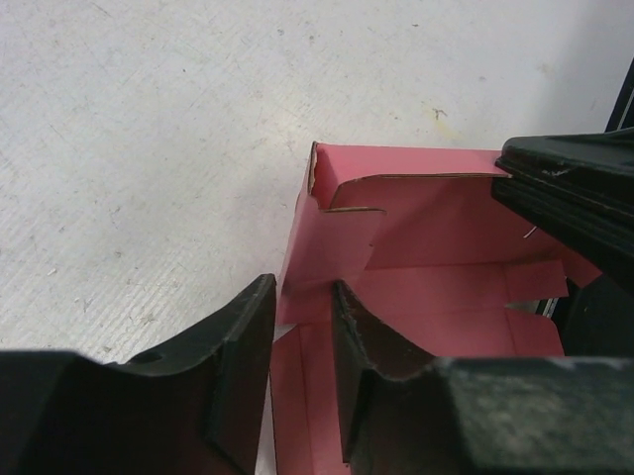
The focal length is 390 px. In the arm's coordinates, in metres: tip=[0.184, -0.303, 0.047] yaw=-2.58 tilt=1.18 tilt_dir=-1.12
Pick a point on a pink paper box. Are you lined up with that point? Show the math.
Pink paper box: pixel (403, 223)
Spot straight below the gripper: (301, 286)
Gap right in the picture ≈ 0.037 m
Gap up in the picture ≈ 0.024 m
Picture right, in the arm's axes = (cos(yaw), sin(yaw)) = (cos(-2.58), sin(-2.58)) = (-0.846, -0.533)
Picture up, in the arm's axes = (-sin(yaw), cos(yaw)) = (0.533, -0.846)
Move = gap right · picture right + gap up · picture up = 0.037 · (-0.846, -0.533) + 0.024 · (0.533, -0.846) = (-0.019, -0.040) m
Target = tip + move = (0.184, -0.303) + (-0.019, -0.040) = (0.165, -0.343) m
Length of the move = √((-0.019)² + (-0.040)²) = 0.044 m
Lined up (within 0.02 m)? 0.044 ≥ 0.02, so no
